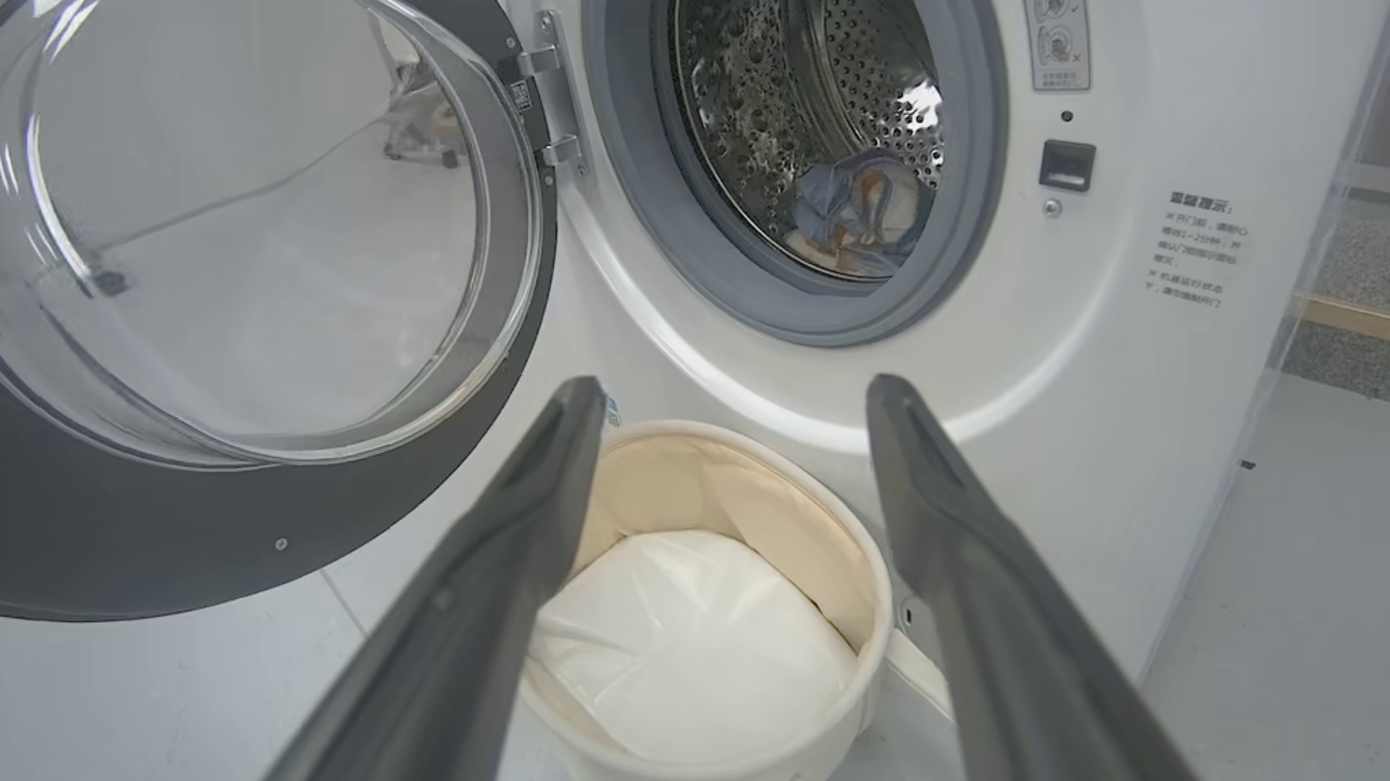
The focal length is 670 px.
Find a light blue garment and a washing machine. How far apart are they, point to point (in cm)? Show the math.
Light blue garment: at (846, 204), depth ~ 58.9 cm
Washing machine: at (895, 101), depth ~ 66.1 cm
Difference in the image plane ~ 12.6 cm
Depth difference = 66.1 - 58.9 = 7.2 cm
Straight-line distance = sqrt(difference in the image plane**2 + depth difference**2) = sqrt(12.6**2 + 7.2**2) = 14.5 cm
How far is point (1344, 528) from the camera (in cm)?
63.8
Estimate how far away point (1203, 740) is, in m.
0.502
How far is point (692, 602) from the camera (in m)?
0.563
